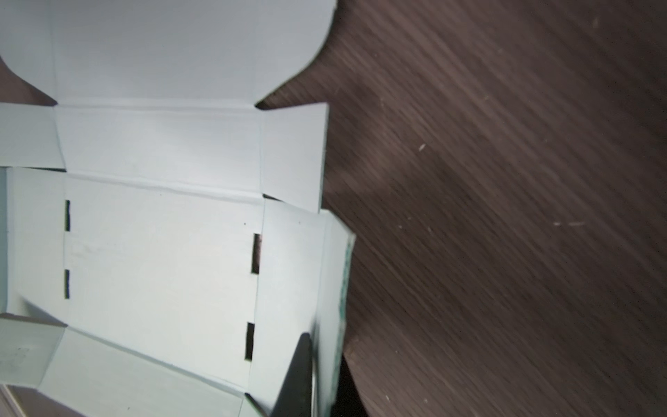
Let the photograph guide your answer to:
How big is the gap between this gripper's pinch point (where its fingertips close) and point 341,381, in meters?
0.03

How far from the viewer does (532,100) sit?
84 millimetres

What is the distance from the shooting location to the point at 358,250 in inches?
4.26

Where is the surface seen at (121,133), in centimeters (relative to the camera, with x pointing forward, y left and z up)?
(12.6, 10.6, 3.9)

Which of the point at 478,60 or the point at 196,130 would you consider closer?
the point at 478,60

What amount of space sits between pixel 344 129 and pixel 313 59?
0.102 ft

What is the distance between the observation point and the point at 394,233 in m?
0.10

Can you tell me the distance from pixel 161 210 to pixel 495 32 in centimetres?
16.6

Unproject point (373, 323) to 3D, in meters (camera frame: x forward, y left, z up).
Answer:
(0.111, -0.026, -0.050)

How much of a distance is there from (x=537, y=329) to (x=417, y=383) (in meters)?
0.05

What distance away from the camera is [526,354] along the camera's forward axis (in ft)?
0.31

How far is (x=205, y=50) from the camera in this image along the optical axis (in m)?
0.11

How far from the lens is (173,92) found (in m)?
0.12

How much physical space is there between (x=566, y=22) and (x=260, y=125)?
11.7 centimetres

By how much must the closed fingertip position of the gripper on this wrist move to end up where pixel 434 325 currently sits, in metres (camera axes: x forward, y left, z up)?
(0.009, -0.053, 0.003)

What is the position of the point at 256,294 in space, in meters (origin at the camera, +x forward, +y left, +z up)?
(0.117, 0.031, -0.039)

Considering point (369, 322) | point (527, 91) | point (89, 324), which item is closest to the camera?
point (527, 91)

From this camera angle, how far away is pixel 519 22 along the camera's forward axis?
0.270 ft

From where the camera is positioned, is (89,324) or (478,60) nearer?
(478,60)

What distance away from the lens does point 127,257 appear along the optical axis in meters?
0.14

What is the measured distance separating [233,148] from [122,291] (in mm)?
110

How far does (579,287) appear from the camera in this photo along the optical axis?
0.286 ft

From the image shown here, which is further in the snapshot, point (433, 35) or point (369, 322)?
point (369, 322)

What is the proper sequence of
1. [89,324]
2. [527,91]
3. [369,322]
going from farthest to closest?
[89,324], [369,322], [527,91]

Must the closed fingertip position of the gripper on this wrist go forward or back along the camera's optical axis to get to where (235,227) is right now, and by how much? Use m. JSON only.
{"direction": "forward", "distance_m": 0.021}

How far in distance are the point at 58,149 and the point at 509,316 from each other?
25.0 cm

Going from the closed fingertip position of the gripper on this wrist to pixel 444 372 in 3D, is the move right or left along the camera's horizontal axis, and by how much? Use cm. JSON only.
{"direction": "right", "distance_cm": 5.8}
